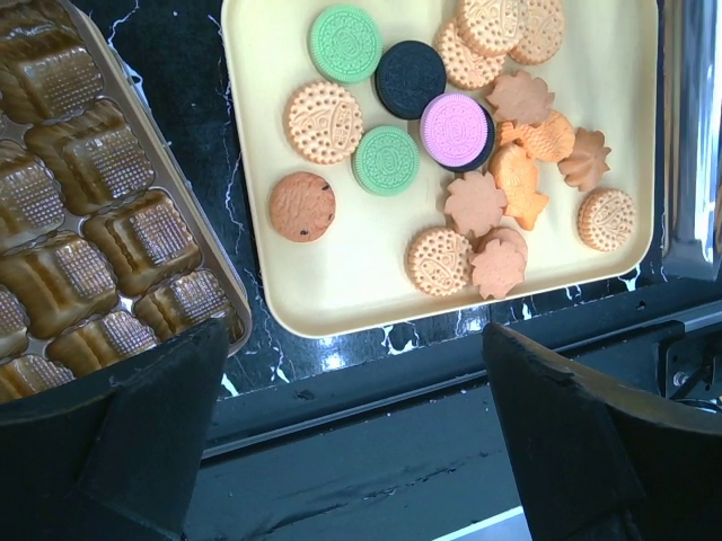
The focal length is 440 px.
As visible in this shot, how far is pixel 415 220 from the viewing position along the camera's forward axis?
30.0 cm

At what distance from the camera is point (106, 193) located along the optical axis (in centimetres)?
20.3

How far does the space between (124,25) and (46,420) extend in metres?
0.248

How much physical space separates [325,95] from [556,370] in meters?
0.216

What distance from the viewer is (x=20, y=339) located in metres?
0.200

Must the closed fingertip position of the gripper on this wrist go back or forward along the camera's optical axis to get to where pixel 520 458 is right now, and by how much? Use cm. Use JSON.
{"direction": "back", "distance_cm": 3.2}

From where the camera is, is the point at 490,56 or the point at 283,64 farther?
the point at 490,56

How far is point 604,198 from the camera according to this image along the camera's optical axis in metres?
0.331

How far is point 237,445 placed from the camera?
0.999 feet

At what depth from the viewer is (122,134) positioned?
7.75 inches

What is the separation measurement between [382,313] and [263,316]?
8.0 cm

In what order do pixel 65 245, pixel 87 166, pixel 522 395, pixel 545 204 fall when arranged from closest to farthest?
pixel 522 395, pixel 87 166, pixel 65 245, pixel 545 204

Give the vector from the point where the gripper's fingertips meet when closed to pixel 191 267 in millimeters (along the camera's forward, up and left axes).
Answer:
(66, 23, 82)

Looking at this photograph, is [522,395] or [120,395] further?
[522,395]

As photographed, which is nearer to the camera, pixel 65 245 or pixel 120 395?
pixel 120 395

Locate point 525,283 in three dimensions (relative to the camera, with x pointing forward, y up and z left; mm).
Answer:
(333, -7, -123)

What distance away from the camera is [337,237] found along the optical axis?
0.943ft

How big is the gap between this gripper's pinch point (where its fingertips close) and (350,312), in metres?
0.149

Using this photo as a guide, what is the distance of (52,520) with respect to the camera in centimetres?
6.7

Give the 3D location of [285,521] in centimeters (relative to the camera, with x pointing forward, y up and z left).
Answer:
(30.9, -17.5, 5.4)

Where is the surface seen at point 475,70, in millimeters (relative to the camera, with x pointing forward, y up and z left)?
(283, 132, -73)

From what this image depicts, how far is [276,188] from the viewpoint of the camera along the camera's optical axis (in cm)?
26.7

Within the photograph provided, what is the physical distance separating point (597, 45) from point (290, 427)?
0.357m

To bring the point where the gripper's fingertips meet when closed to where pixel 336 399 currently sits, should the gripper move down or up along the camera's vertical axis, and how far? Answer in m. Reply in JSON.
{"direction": "down", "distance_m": 0.074}

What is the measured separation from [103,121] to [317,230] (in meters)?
0.127

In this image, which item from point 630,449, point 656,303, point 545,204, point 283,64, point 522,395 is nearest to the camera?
point 630,449

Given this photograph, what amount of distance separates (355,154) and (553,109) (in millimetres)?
144
